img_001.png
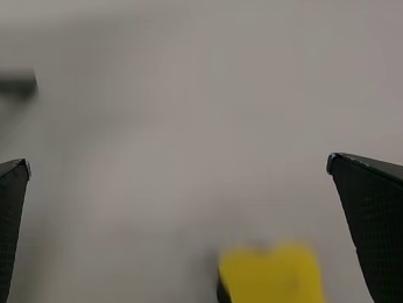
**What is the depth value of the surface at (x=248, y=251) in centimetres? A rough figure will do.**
20

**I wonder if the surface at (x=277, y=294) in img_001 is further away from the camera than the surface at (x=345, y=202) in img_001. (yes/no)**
yes

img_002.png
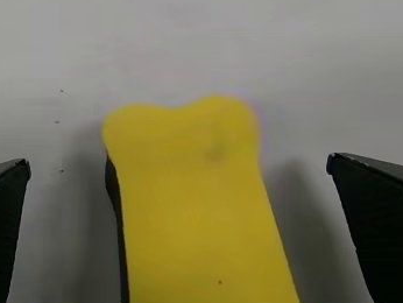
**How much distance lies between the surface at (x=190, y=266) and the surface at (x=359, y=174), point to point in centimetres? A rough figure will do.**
4

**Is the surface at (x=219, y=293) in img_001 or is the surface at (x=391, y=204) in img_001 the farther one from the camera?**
surface at (x=219, y=293) in img_001

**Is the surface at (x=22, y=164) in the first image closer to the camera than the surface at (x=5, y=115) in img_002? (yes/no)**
yes

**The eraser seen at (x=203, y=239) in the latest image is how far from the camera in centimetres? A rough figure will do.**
9

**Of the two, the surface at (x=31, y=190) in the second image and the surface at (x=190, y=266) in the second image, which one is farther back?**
surface at (x=31, y=190) in the second image

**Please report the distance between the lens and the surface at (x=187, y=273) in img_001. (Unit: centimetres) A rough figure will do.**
20

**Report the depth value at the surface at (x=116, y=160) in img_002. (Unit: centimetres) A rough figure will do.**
10

